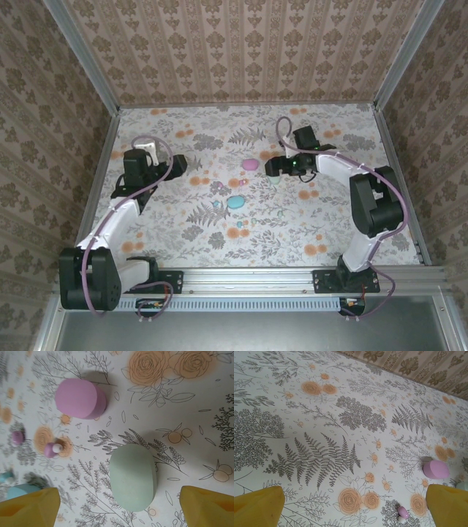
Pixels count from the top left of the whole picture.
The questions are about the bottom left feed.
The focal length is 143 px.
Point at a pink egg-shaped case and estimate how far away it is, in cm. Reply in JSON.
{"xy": [80, 398], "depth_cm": 14.8}
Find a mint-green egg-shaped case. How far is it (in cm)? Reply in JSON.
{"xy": [132, 477], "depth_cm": 12.1}
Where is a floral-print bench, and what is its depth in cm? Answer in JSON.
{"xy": [204, 406], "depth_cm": 12.1}
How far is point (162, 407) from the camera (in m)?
0.136
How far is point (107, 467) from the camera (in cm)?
16.3
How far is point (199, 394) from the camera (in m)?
0.123
